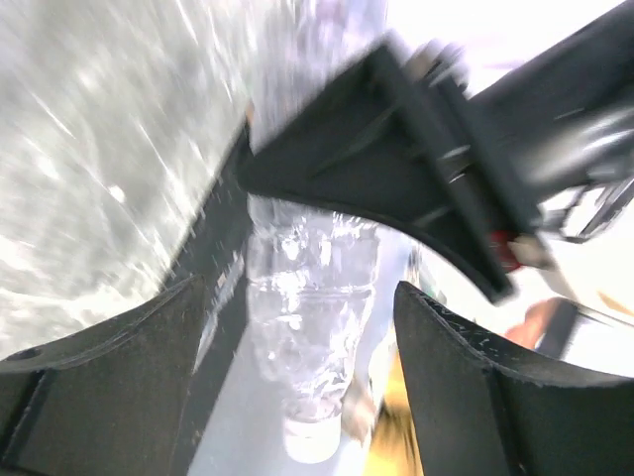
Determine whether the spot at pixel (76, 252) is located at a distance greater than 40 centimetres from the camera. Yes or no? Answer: no
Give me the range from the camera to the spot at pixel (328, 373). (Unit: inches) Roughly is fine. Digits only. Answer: 7
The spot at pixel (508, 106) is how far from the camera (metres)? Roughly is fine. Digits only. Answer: 0.15
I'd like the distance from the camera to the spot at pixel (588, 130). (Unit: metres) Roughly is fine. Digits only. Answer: 0.14
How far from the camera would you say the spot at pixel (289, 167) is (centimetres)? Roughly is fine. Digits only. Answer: 16
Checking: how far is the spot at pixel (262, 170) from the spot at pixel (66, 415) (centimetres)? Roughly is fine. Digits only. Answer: 12
